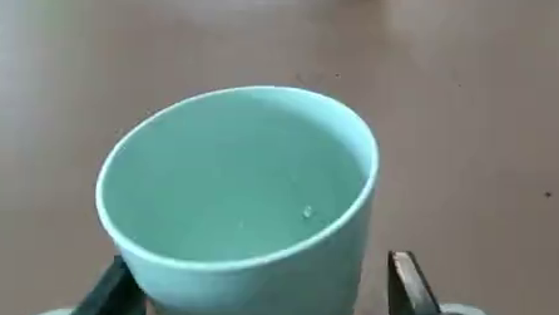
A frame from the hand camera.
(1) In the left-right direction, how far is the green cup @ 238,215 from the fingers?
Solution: left: 11 millimeters
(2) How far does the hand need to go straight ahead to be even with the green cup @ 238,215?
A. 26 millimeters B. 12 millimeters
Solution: B
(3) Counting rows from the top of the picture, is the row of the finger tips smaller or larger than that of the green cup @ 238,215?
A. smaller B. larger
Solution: B
